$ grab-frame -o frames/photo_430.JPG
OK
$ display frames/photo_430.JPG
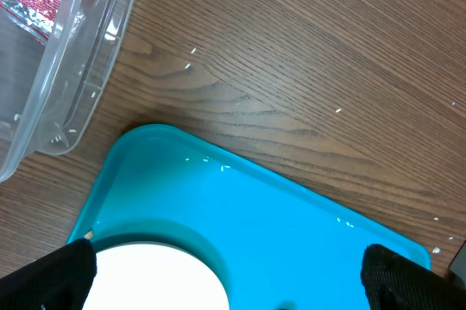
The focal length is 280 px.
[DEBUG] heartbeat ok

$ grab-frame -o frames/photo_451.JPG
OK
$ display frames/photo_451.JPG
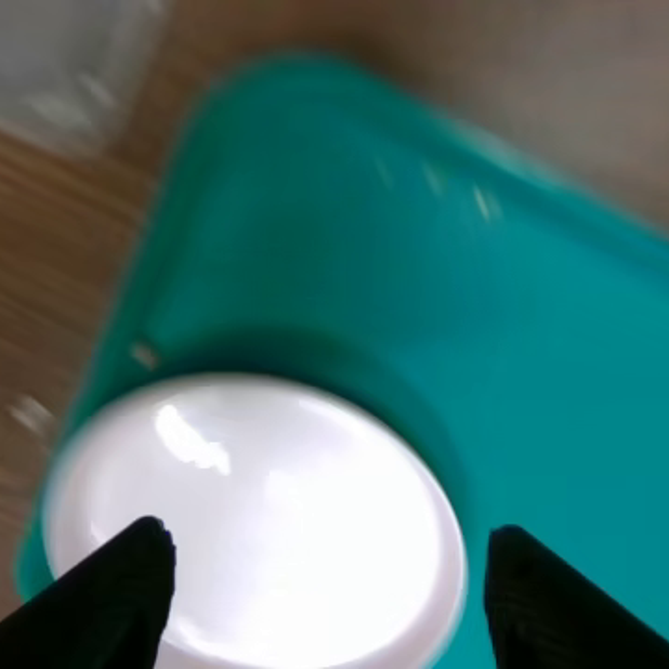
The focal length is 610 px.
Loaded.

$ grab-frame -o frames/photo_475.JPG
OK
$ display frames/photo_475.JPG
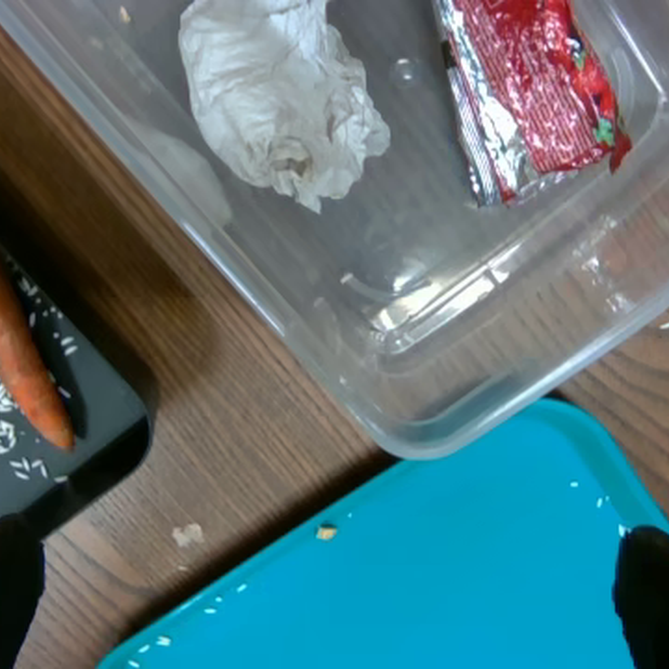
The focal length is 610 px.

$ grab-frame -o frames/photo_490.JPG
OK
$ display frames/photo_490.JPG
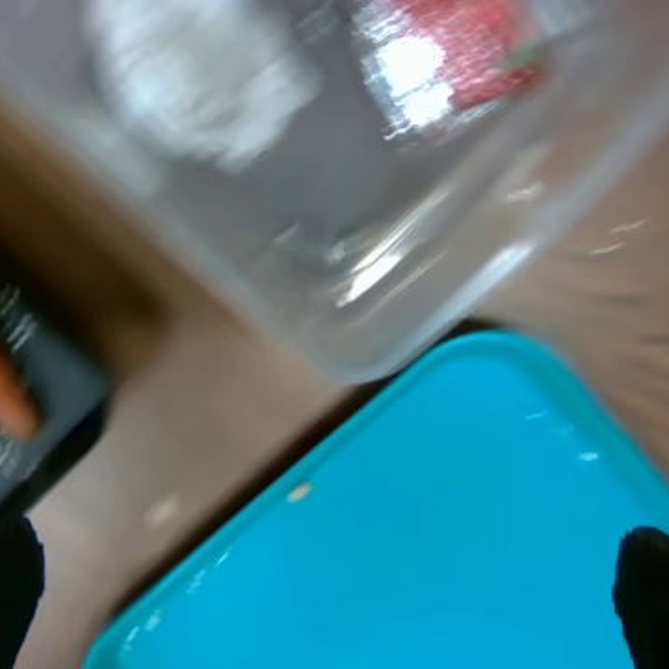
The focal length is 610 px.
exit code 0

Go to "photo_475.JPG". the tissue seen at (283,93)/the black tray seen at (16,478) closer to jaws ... The tissue
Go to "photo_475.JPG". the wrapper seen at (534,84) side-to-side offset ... 3 inches to the right
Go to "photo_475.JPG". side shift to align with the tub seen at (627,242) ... 5 inches to the right
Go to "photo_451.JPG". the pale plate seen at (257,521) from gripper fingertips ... 8 inches
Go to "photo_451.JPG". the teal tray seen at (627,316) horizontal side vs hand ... Right
